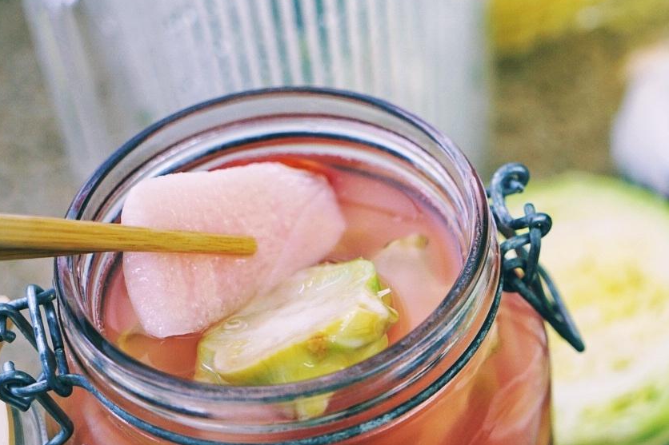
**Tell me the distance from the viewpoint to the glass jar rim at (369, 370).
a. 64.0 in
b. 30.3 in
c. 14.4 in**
c. 14.4 in

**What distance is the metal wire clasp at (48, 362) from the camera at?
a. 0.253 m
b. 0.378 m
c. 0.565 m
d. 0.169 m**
b. 0.378 m

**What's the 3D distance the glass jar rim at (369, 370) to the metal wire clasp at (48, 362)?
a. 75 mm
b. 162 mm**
a. 75 mm

